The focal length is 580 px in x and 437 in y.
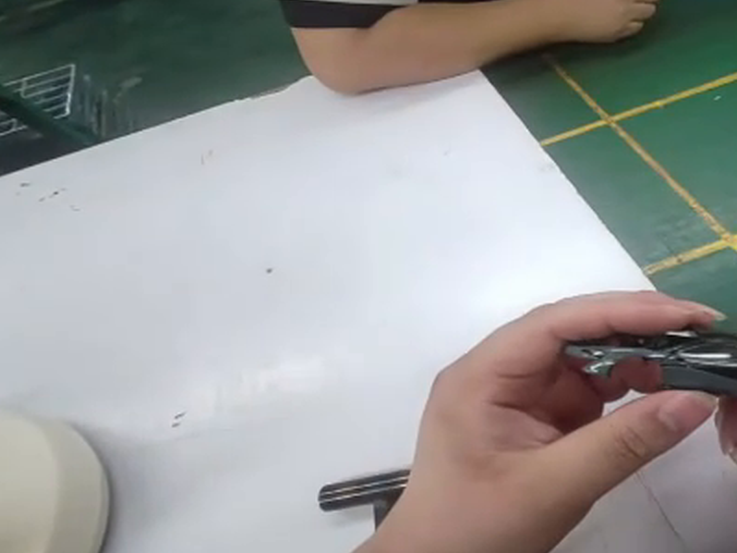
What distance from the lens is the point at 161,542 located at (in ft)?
1.287

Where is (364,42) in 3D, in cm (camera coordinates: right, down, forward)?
(0.4, -26.1, 53.0)

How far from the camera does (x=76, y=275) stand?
23.04 inches

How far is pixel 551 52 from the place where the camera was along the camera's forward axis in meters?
0.555

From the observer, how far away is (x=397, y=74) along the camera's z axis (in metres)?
0.544

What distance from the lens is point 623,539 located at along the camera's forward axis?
25.9 cm

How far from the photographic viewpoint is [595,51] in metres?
0.531

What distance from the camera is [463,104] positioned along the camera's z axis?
53.2 centimetres

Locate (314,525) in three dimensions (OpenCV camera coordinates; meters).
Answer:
(-0.025, 0.184, 0.352)

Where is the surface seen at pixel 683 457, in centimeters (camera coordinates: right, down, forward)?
(15.9, 12.7, 26.7)

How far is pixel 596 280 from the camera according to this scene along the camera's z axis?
356 mm

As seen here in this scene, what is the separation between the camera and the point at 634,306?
0.598 ft
